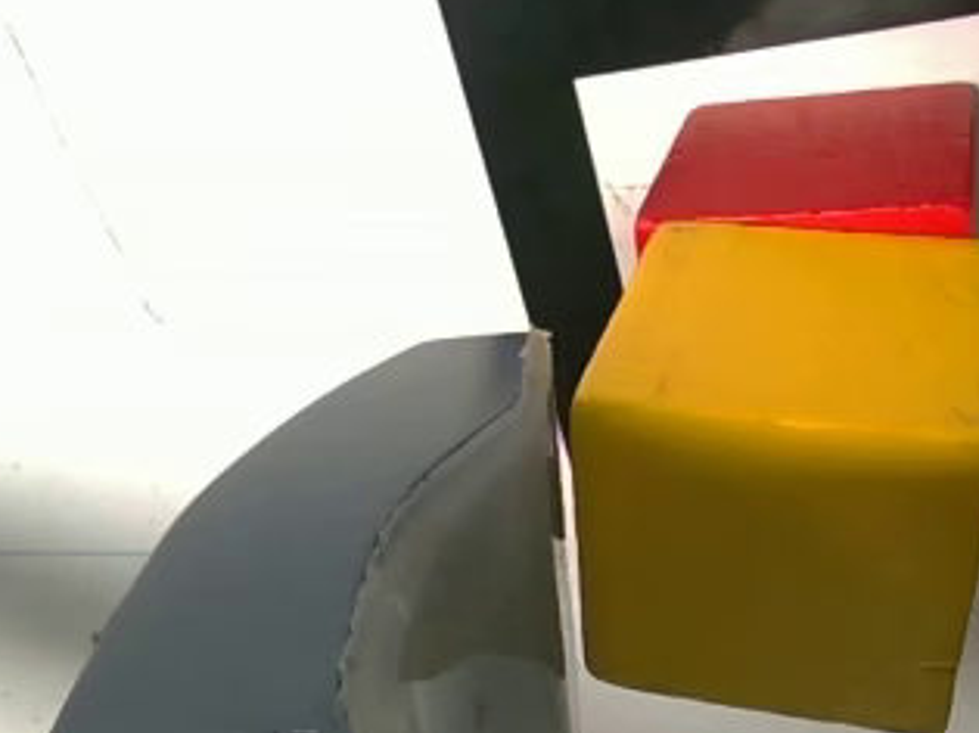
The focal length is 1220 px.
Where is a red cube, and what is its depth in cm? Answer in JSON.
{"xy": [822, 163], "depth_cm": 15.4}
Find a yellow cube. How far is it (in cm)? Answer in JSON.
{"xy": [790, 473], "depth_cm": 11.5}
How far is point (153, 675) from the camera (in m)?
0.08
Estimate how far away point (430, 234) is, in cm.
20.7
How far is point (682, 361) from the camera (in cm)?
12.3
